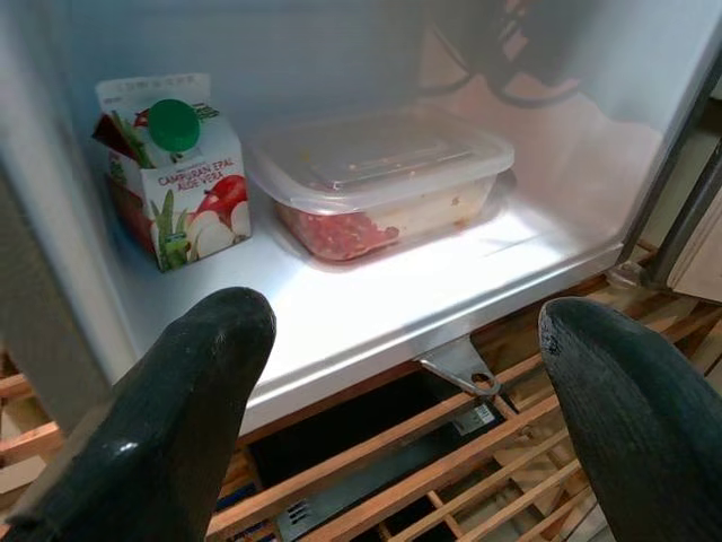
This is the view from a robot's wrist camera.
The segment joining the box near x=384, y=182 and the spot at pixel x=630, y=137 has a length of 191 mm.
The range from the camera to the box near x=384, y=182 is 283 mm.
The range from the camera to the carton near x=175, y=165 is 258 mm.
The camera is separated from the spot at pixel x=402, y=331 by 273 mm.
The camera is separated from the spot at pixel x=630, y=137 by 332 mm.
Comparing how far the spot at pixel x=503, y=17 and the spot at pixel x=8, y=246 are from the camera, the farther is the spot at pixel x=503, y=17.
